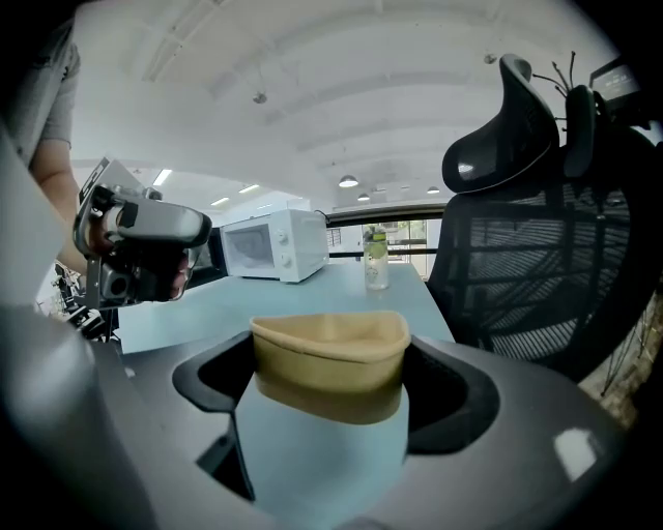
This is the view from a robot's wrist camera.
Pixel (246, 176) is at a depth of 2.86 m.
Comparing pixel (421, 326) with pixel (323, 264), the object at greater depth is pixel (323, 264).
The depth of pixel (235, 176) is 2.62 m.
The estimated depth of pixel (232, 125) from the camera is 2.25 m.
